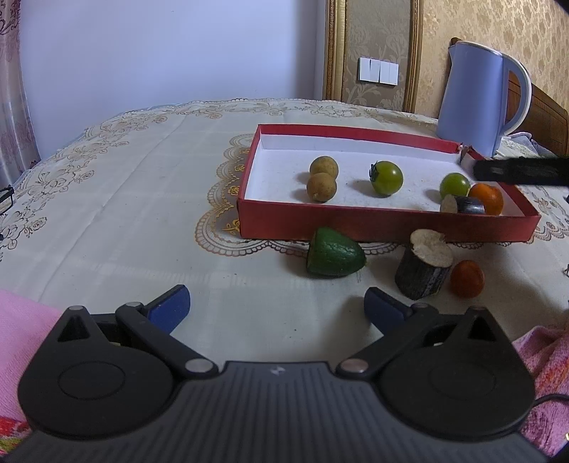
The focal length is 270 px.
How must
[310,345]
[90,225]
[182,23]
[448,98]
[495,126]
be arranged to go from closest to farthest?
[310,345]
[90,225]
[495,126]
[448,98]
[182,23]

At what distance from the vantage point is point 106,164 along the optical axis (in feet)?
1.053

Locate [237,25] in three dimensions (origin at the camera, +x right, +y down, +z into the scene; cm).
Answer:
(-13.7, -68.3, 71.3)

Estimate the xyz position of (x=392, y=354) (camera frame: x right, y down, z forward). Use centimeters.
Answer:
(3.3, 3.7, 6.4)

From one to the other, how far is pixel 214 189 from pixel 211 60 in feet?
2.493

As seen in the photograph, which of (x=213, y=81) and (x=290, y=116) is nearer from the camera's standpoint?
(x=290, y=116)

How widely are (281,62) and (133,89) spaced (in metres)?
0.544

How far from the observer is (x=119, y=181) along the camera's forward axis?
0.275m

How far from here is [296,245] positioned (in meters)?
0.190

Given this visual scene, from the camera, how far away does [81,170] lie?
1.017 feet

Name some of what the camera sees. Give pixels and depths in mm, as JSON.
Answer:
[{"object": "orange fruit", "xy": [486, 198], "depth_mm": 205}, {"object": "dark cut stump", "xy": [423, 269], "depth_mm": 138}, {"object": "red box", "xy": [388, 223], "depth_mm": 178}, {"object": "small red tomato", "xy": [467, 279], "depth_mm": 140}, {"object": "blue kettle", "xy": [480, 96], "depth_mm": 347}]

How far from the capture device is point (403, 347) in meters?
0.066

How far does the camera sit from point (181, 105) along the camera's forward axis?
23.20 inches

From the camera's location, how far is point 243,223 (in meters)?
0.186

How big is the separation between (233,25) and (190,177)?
2.514 ft

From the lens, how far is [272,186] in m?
0.256

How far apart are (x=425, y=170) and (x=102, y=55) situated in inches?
41.07

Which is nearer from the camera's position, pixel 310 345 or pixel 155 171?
pixel 310 345
